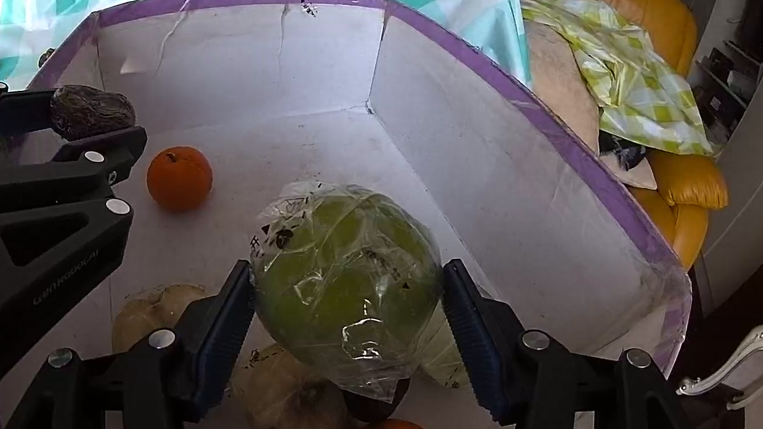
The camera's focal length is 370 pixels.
* **viewer distance to the orange at pixel column 180, row 171:** 21.3 cm.
* **breadth of the green fruit at pixel column 346, row 271:** 5.1 cm.
